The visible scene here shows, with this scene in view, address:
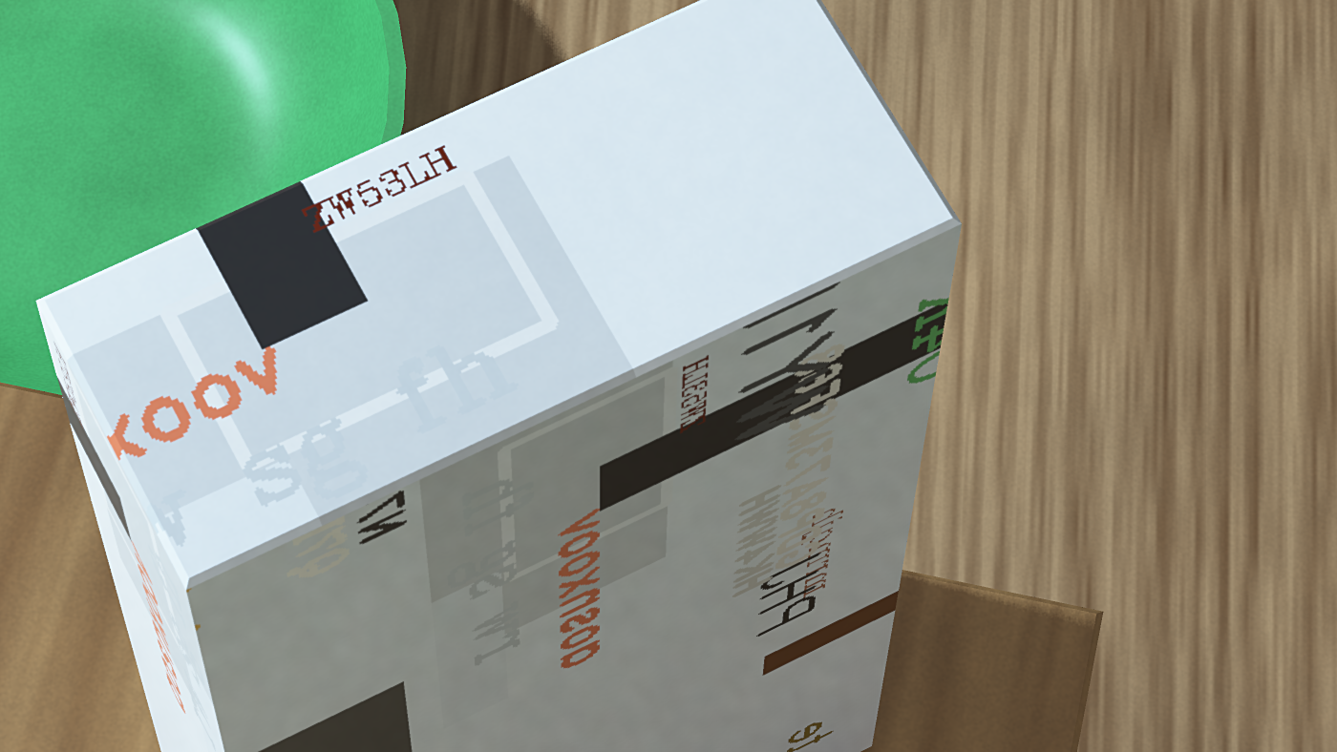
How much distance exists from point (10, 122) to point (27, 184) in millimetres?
13

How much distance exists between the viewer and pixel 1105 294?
0.750 meters

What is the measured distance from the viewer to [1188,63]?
770 mm

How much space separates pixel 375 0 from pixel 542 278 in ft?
0.932

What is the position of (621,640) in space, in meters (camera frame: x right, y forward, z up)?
(-0.006, 0.527, -0.034)

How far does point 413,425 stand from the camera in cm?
45.4

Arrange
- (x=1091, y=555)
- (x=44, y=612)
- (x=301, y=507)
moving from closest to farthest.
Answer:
1. (x=301, y=507)
2. (x=44, y=612)
3. (x=1091, y=555)

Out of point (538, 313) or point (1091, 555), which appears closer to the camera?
point (538, 313)

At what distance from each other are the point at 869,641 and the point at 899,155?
0.410ft

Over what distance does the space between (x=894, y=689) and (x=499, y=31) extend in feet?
0.640

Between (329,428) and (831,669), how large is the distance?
144 millimetres

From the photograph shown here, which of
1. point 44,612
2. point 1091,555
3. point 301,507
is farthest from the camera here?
point 1091,555

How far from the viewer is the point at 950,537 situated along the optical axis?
2.391ft

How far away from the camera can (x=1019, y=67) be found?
770mm

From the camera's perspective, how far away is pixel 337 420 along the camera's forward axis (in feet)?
1.489

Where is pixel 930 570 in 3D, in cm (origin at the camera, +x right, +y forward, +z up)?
(4.6, 72.6, -3.4)

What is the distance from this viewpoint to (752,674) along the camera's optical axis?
0.564m

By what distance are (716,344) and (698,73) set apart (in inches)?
1.32

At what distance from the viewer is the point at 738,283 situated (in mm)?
462

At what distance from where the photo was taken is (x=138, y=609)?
517mm

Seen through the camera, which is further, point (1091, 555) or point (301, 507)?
point (1091, 555)

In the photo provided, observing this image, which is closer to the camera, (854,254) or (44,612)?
(854,254)

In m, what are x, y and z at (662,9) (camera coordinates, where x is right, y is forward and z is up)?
(-0.001, 0.774, 0.069)
